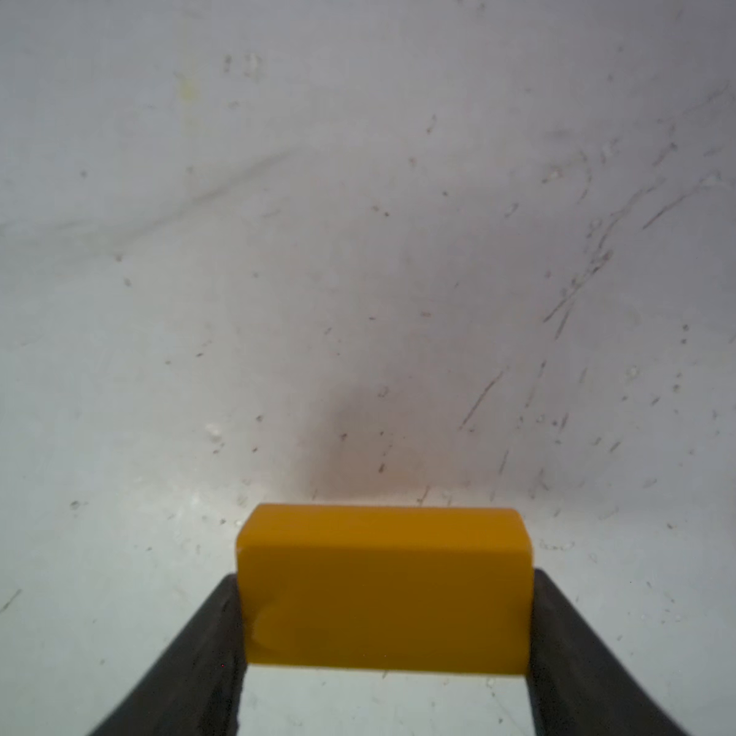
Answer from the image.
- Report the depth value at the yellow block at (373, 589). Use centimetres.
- 8.4 centimetres
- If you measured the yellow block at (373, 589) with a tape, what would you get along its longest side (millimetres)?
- 60 millimetres
